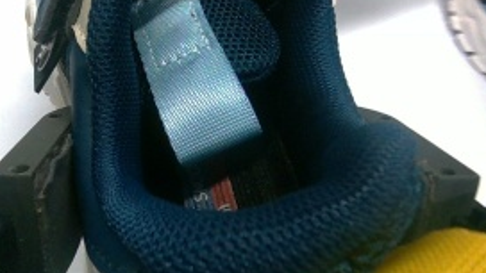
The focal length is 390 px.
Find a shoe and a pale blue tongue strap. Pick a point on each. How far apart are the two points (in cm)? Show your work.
Shoe: at (240, 227), depth ≈ 6.1 cm
Pale blue tongue strap: at (208, 116), depth ≈ 8.0 cm
Difference in the image plane ≈ 1.9 cm
Depth difference = 8.0 − 6.1 = 1.9 cm
Distance = √(difference in the image plane² + depth difference²) = √(1.9² + 1.9²) = 2.7 cm
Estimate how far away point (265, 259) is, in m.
0.06
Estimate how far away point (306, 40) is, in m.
0.09
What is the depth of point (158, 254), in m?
0.06
